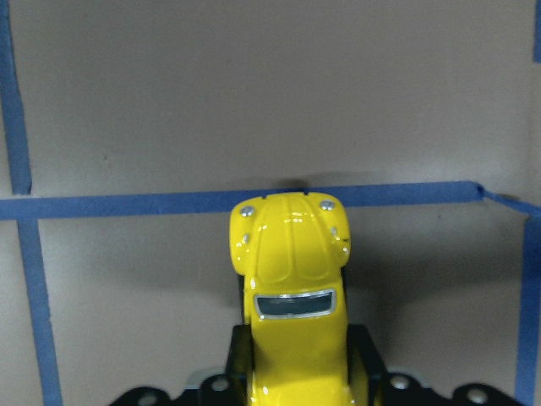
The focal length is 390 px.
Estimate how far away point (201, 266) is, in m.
0.192
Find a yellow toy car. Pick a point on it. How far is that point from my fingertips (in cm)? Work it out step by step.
Where the fingertips would meet: at (302, 345), depth ≈ 16.0 cm
Yellow toy car: at (292, 288), depth ≈ 15.2 cm
Ahead = object depth - fingertip depth = 15.2 - 16.0 = -0.8 cm
Right of the fingertips ≈ -0.5 cm
Down from the fingertips ≈ -2.5 cm
Total distance = √(ahead² + right² + down²) = √((-0.8)² + (-0.5)² + (-2.5)²) = 2.7 cm
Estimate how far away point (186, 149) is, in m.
0.183
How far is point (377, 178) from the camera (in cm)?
18.4
